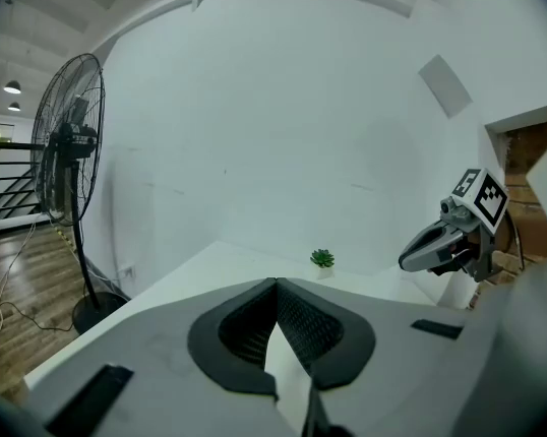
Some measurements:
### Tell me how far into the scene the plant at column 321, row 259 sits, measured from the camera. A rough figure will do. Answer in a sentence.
Seen from the camera, the plant at column 321, row 259 lies at a depth of 0.44 m.

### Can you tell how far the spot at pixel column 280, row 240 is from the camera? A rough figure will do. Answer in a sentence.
The range from the camera to the spot at pixel column 280, row 240 is 0.52 m.

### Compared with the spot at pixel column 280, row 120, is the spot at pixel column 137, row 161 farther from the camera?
Yes

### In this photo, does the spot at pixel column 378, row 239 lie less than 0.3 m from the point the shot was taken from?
No

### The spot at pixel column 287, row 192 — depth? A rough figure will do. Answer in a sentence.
The image puts the spot at pixel column 287, row 192 at a depth of 0.49 m.

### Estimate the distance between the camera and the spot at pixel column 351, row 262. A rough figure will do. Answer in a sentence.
The image puts the spot at pixel column 351, row 262 at a depth of 0.51 m.

